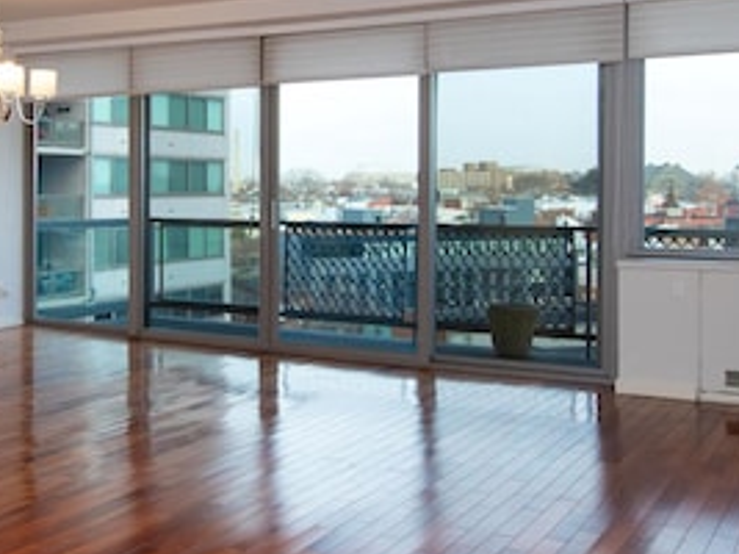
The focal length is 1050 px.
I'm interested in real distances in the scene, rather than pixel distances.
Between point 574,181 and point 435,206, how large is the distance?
0.91m

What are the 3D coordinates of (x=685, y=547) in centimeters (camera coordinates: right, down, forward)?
(103, 89, 368)

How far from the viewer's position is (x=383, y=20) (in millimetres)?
6814

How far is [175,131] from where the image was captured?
7972 millimetres

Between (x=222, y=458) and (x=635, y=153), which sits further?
(x=635, y=153)

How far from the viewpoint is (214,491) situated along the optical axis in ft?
13.4

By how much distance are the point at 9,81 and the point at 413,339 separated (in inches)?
125

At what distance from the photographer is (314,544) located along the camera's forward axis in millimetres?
3556

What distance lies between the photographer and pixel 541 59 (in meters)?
6.49

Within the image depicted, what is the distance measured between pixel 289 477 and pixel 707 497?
162cm

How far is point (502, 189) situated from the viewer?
681 centimetres

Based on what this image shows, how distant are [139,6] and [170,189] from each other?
1491 millimetres

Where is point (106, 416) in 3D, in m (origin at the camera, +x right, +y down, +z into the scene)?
(-1.36, 0.72, 5.31)

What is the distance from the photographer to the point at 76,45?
7885 mm

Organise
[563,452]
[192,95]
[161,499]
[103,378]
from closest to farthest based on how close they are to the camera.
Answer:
[161,499] → [563,452] → [103,378] → [192,95]

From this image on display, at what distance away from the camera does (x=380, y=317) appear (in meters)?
7.31

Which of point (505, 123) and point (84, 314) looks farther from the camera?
point (84, 314)

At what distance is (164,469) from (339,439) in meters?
0.93

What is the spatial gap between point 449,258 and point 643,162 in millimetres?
1377

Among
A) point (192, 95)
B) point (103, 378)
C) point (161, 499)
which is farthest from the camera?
point (192, 95)

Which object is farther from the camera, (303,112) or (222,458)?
(303,112)

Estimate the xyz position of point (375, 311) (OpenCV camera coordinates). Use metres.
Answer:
(0.02, 0.23, 7.34)

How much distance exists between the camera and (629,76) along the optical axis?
6373 millimetres
